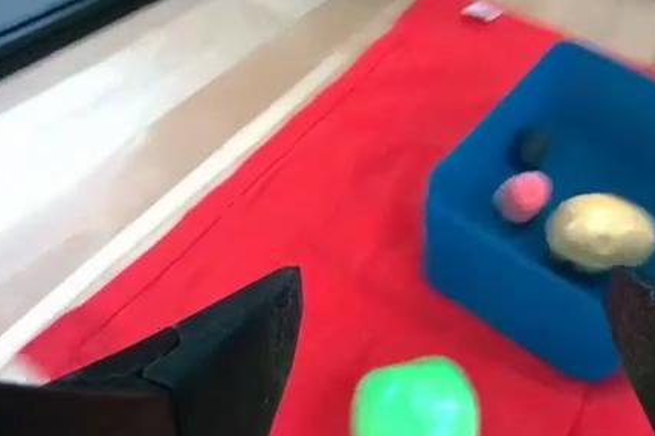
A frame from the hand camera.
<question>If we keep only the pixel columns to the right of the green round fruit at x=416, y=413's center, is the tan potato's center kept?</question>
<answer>yes</answer>
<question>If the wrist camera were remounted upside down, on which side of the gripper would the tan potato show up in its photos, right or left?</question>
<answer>left</answer>
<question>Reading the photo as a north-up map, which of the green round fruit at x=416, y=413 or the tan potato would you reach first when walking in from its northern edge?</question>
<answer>the tan potato</answer>
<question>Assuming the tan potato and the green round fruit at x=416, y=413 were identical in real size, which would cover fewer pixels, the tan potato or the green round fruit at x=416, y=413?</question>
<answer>the tan potato</answer>
